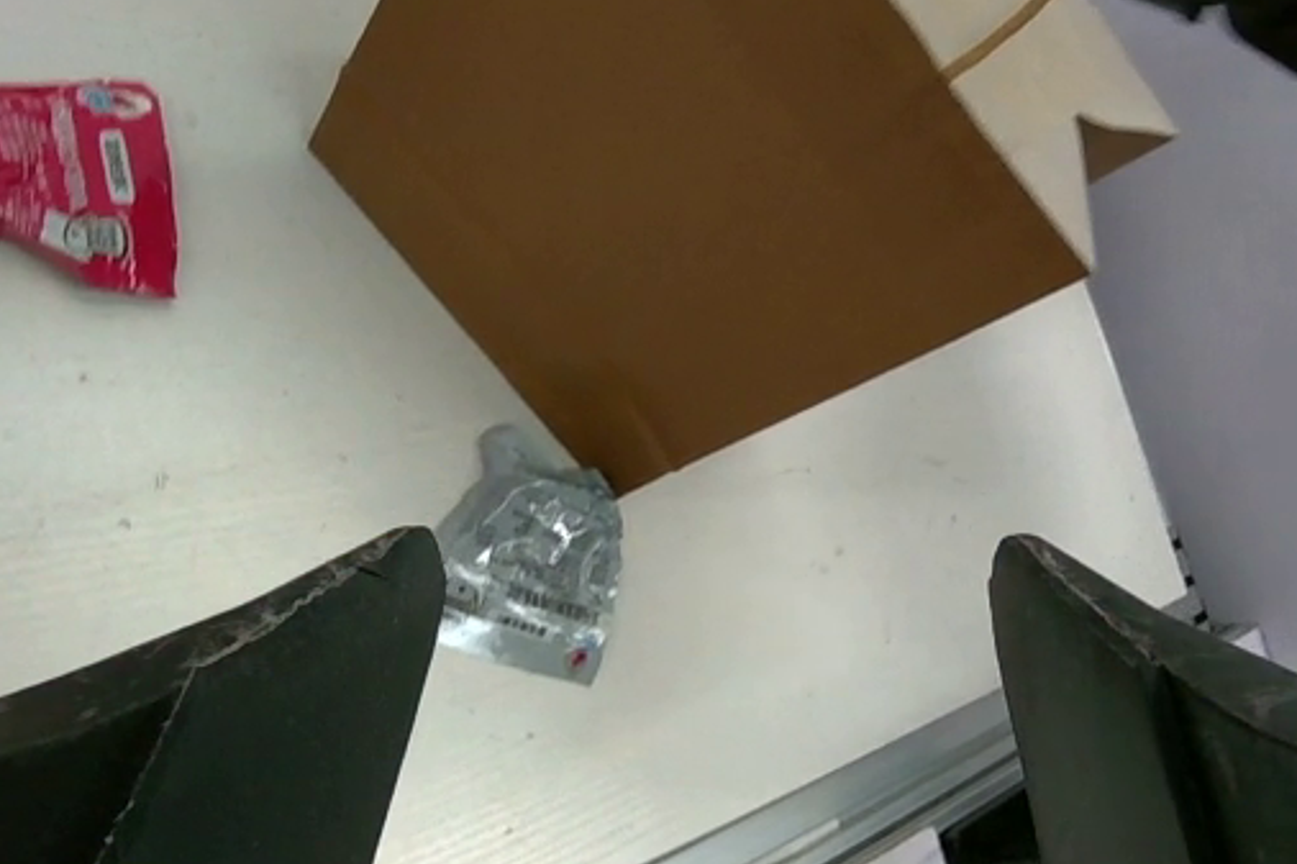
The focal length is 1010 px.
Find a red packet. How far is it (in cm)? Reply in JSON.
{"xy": [62, 183], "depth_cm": 36.2}
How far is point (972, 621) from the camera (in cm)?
61.0
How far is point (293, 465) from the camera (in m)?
0.40
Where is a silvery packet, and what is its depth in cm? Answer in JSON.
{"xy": [534, 565], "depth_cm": 43.7}
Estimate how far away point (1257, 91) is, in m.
0.72
